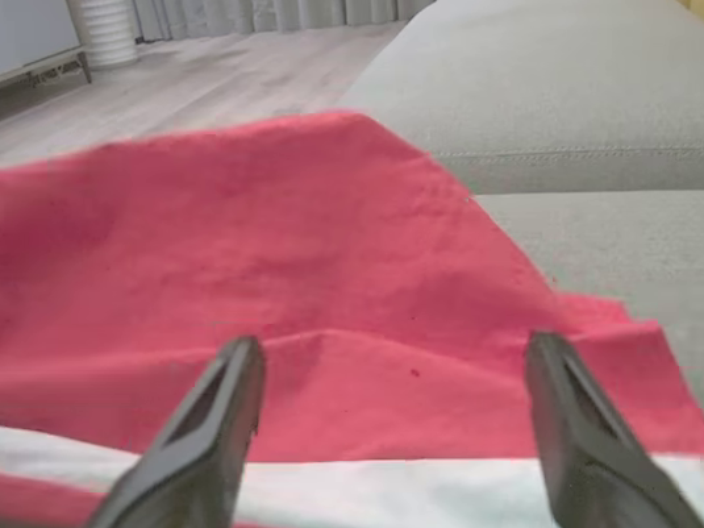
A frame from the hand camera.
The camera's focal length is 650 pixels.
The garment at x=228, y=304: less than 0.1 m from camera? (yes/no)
No
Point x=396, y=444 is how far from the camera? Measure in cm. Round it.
21 cm
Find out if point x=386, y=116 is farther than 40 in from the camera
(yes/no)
No
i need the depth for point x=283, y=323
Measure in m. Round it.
0.25 m
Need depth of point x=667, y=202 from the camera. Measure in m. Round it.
0.39 m
